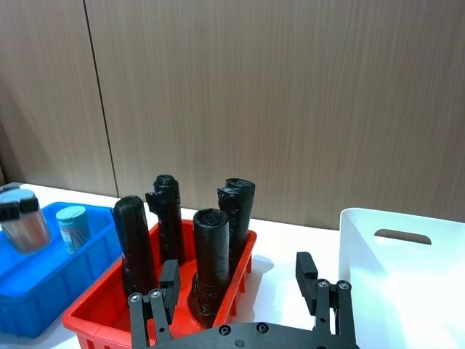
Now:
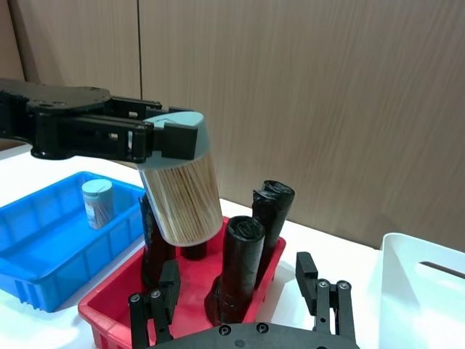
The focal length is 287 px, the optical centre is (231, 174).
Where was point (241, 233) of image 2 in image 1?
[207, 222]
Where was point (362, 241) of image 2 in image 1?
[330, 227]
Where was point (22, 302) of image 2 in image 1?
[4, 332]
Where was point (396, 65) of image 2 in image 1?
[326, 64]
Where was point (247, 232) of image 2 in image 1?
[212, 221]
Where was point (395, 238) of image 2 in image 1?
[352, 213]
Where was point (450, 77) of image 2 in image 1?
[372, 68]
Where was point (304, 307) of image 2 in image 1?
[283, 292]
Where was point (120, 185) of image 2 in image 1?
[93, 209]
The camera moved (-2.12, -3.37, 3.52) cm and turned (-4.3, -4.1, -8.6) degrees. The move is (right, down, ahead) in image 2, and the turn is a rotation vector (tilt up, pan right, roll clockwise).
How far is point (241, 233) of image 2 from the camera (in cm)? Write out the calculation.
In image 1: (207, 222)
Lens distortion: small
Without the rotation = (207, 222) rotated by (4.3, 4.1, 8.6) degrees = (222, 197)
Parallax in y = 197 - 233 = -36 px
Pixels from centre = 197 - 174 = 23 px
Depth = (focal length × move down - pixels from centre × move ahead) / parallax = (287 × (-3.37) - 23 × 3.52) / (-36) = (-967.19 - 80.96) / (-36) = -1048.15 / (-36) = 29.1 cm
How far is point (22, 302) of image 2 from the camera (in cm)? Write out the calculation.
In image 1: (4, 332)
Lens distortion: small
Without the rotation = (4, 332) rotated by (4.3, 4.1, 8.6) degrees = (25, 267)
Parallax in y = 267 - 302 = -35 px
Pixels from centre = 267 - 174 = 93 px
Depth = (focal length × move down - pixels from centre × move ahead) / parallax = (287 × (-3.37) - 93 × 3.52) / (-35) = (-967.19 - 327.36) / (-35) = -1294.55 / (-35) = 37.0 cm
